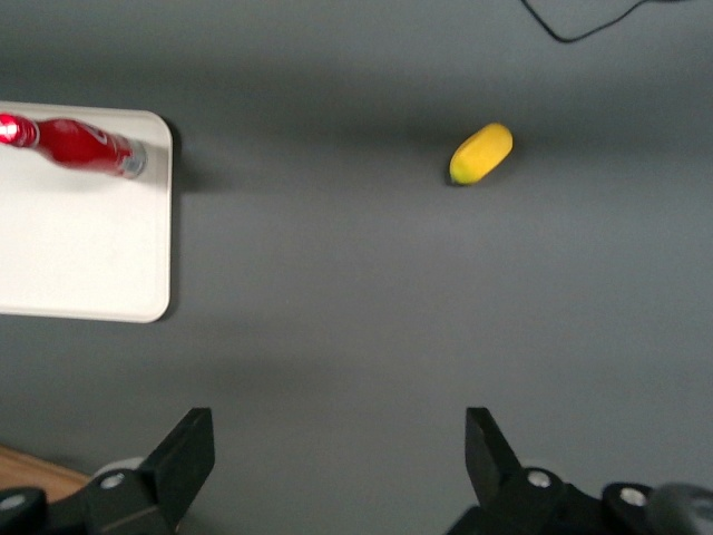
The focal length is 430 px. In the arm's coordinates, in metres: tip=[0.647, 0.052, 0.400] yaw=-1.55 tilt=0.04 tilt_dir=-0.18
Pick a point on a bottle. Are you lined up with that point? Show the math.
Bottle: at (72, 144)
Spot straight below the gripper: (353, 281)
Gap right in the image ≈ -0.273 m
Gap up in the image ≈ 0.158 m
Image right, in the arm's axes = (cos(yaw), sin(yaw)) = (cos(-1.55), sin(-1.55)) = (0.021, -1.000)
Image up, in the arm's axes = (-sin(yaw), cos(yaw)) = (1.000, 0.021)
Move = gap right · image right + gap up · image up = -0.273 · (0.021, -1.000) + 0.158 · (1.000, 0.021) = (0.152, 0.276) m
Goal = tip + move = (0.647, 0.052) + (0.152, 0.276) = (0.799, 0.328) m
Distance to move = √(0.152² + 0.276²) = 0.315 m
Lined up (within 0.02 m)? 0.315 ≥ 0.02, so no
